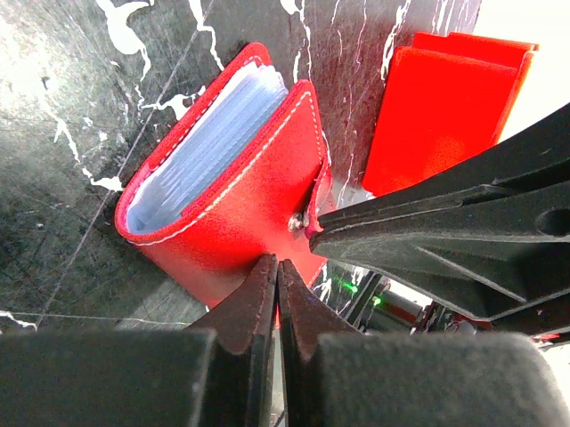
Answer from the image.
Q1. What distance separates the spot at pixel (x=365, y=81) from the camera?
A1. 22.7 centimetres

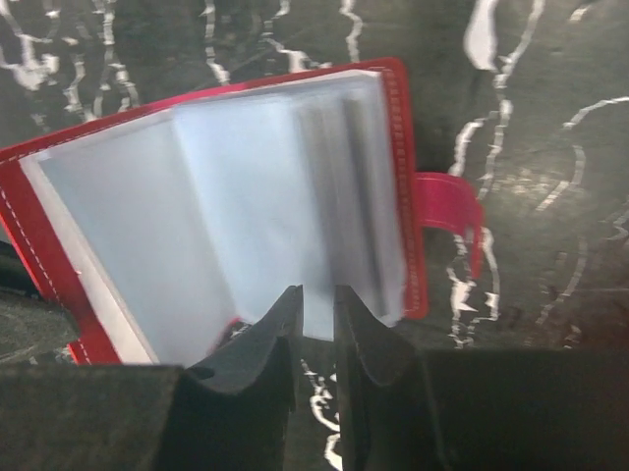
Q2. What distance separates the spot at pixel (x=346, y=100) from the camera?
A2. 13.3 centimetres

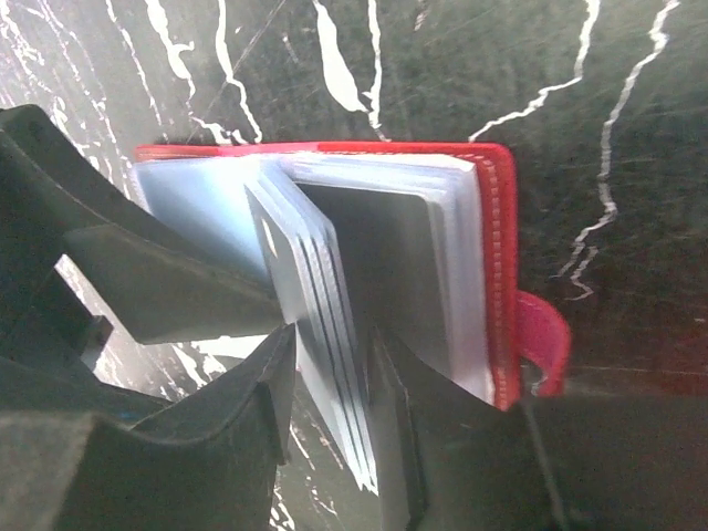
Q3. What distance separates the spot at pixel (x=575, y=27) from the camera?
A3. 9.3 centimetres

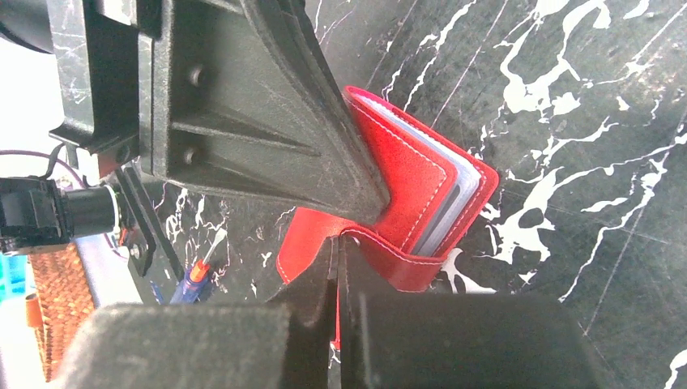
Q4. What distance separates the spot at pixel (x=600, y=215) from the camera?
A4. 11.5 centimetres

